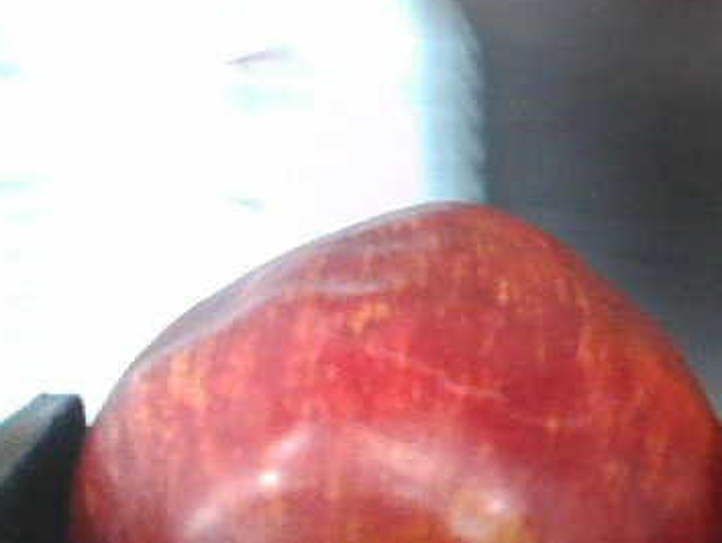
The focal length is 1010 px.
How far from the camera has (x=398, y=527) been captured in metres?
0.09

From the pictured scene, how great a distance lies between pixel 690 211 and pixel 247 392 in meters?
0.26

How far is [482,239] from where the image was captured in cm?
11.8

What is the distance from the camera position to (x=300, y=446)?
0.315ft

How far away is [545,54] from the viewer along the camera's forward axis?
364mm

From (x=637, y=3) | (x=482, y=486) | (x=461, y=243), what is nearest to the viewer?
(x=482, y=486)

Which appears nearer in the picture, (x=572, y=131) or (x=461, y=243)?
(x=461, y=243)

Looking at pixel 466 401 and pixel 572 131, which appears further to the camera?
pixel 572 131

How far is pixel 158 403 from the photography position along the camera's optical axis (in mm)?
106

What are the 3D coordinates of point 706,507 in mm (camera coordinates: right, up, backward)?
(35, -24, -103)

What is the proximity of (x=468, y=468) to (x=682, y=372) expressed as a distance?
32 mm

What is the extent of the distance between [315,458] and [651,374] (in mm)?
37

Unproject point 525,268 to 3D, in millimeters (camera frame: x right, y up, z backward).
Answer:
(19, 0, -114)

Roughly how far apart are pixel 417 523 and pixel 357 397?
0.51 inches

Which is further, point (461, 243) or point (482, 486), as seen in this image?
point (461, 243)

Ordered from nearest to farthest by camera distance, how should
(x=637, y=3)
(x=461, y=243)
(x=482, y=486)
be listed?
(x=482, y=486) < (x=461, y=243) < (x=637, y=3)

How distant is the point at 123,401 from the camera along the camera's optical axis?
111 millimetres

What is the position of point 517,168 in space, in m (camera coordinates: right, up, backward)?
(0.056, 0.037, -0.361)

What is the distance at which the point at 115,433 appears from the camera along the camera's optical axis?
10.7 cm

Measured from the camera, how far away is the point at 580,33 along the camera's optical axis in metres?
0.36

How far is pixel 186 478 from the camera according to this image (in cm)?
10.0
